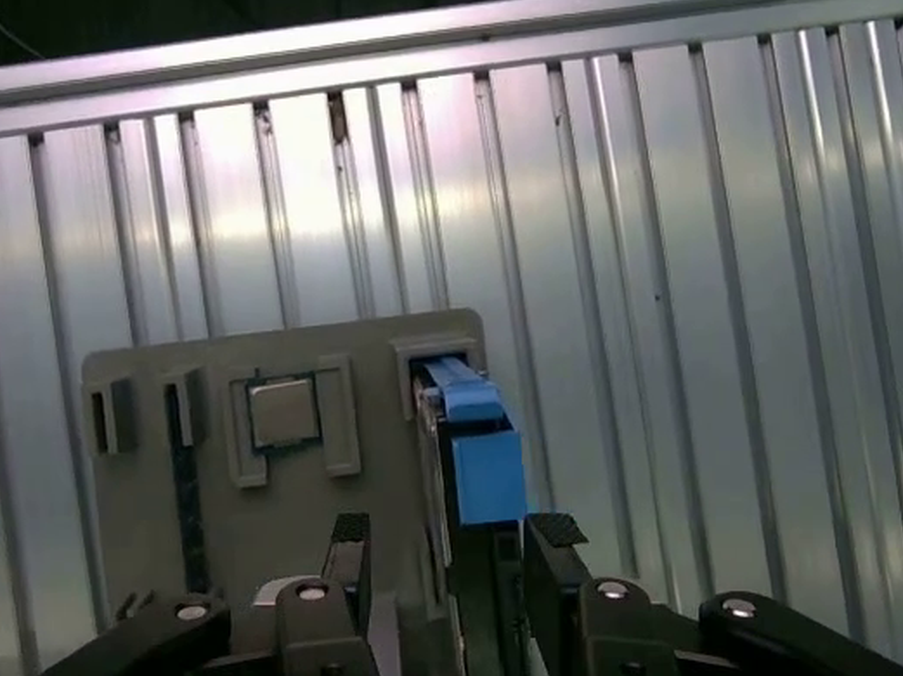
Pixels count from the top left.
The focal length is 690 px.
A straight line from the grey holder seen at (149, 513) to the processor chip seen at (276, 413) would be 3 inches long.
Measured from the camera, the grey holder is 14 inches away.
